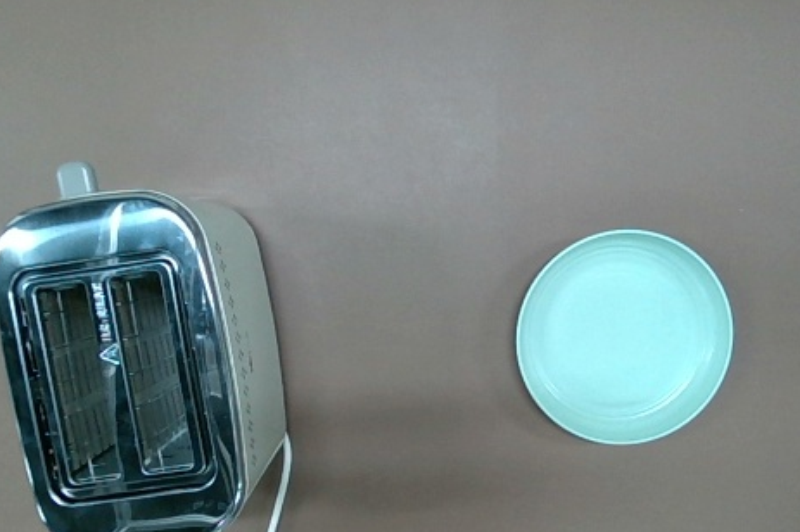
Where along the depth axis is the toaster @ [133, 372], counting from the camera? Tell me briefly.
I'd estimate 46.7 cm.
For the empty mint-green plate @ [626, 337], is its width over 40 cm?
no
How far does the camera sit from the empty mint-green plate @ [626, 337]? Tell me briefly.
It's 62.8 cm away.
